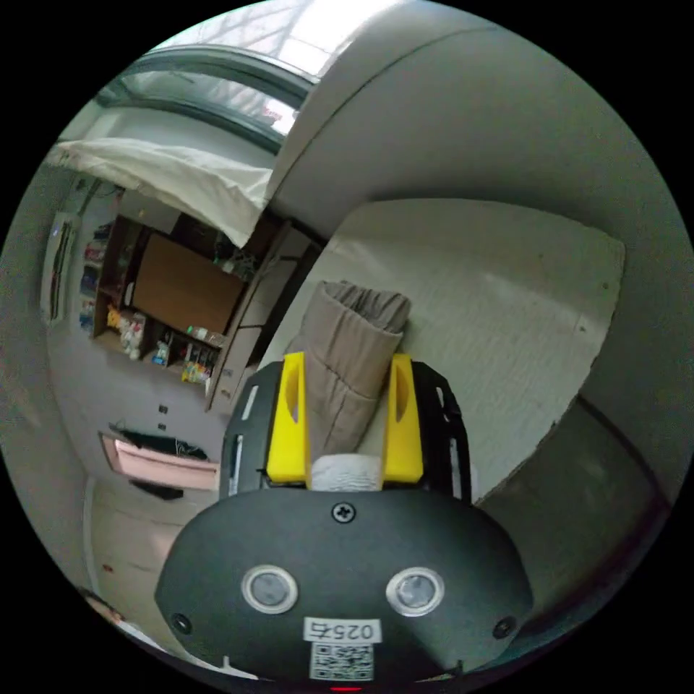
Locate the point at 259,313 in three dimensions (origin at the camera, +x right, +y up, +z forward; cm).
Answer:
(-56.0, 25.7, 118.0)

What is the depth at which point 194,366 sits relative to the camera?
4.919 ft

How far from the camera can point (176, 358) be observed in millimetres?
1487

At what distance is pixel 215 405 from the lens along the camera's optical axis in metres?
1.397

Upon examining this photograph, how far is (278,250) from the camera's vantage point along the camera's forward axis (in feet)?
3.356

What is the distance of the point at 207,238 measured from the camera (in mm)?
1097

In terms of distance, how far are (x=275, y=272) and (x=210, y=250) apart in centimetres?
58.4

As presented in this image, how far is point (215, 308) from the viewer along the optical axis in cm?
123.0

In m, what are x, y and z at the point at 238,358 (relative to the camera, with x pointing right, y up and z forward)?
(-0.769, -0.028, 1.292)

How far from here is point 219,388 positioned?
1.338 meters

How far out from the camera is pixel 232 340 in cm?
120.8

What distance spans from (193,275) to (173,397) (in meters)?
1.585

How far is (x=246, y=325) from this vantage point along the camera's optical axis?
1.188 meters

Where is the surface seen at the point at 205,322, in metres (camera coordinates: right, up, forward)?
(-1.042, 0.230, 1.248)
